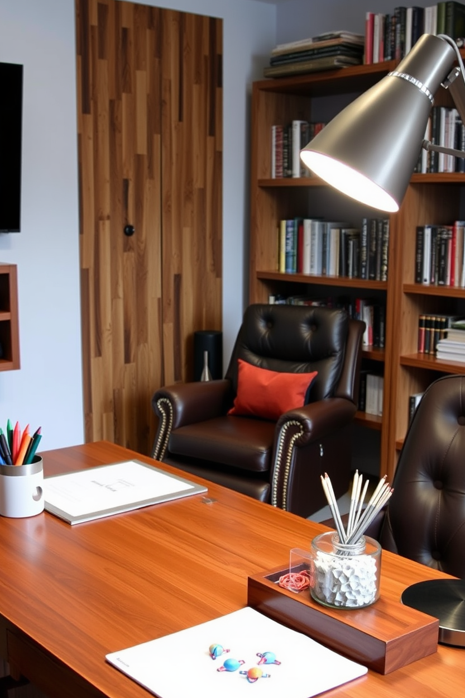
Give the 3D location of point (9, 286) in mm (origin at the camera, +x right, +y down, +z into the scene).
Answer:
(-966, -271, 3783)

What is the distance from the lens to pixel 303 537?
6.00 feet

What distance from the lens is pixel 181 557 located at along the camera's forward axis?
1.72 meters

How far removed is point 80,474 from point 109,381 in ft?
7.39

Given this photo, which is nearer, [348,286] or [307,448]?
[307,448]

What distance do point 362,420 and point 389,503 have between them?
2178 mm

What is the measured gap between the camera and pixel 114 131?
4.33 metres

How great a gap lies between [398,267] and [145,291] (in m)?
1.33

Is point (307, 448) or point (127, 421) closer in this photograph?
point (307, 448)

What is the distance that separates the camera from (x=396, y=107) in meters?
1.17

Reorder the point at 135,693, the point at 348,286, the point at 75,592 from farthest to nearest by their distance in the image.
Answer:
the point at 348,286
the point at 75,592
the point at 135,693

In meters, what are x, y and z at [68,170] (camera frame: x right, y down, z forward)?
(-0.79, -0.86, 4.20)

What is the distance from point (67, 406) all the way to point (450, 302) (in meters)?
1.96

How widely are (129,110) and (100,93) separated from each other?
0.18 m

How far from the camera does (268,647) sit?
4.42 feet

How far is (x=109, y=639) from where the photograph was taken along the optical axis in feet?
4.53

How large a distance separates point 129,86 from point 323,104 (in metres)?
1.16

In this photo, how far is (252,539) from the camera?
182cm

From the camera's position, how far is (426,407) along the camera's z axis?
2.16m

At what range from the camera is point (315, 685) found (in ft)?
4.07

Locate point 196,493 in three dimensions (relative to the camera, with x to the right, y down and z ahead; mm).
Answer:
(-86, 349, 2109)

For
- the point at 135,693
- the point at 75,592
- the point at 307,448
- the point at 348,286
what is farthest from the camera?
the point at 348,286

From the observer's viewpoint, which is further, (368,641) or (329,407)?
(329,407)
